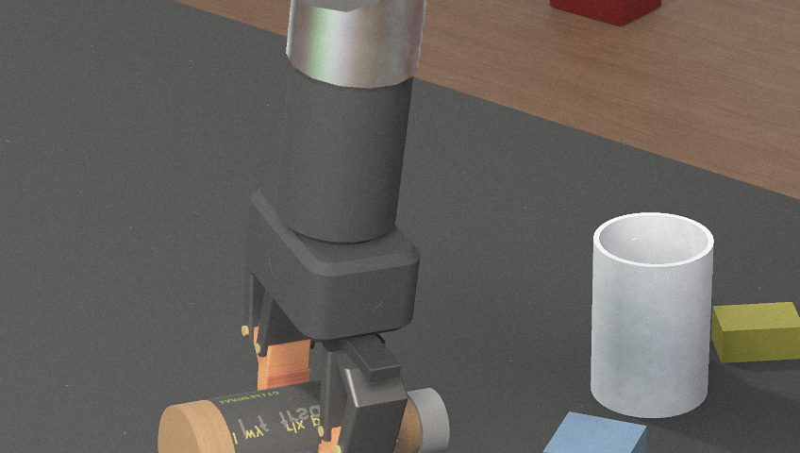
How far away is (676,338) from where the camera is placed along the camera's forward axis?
136.4 centimetres

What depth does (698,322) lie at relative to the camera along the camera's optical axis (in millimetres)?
1369

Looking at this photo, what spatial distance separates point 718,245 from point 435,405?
497mm

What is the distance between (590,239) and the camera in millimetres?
1579

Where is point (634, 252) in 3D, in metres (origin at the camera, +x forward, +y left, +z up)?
(1.407, -0.130, -0.014)

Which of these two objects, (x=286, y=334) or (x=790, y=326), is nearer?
(x=286, y=334)

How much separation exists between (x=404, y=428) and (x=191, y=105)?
717 millimetres

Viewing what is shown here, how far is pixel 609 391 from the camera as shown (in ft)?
4.556

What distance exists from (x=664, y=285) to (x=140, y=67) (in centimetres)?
60.9

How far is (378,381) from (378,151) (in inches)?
3.76

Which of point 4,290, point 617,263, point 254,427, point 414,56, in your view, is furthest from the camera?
point 4,290

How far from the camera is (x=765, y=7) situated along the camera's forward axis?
4092 millimetres

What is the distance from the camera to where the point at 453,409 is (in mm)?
1397

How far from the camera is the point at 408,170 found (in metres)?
1.674

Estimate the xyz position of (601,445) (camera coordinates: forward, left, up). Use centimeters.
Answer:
(128.0, -10.2, -11.1)

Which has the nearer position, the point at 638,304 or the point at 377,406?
the point at 377,406

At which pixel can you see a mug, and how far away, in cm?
(651, 314), 135.6 cm

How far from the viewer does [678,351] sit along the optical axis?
1369 millimetres
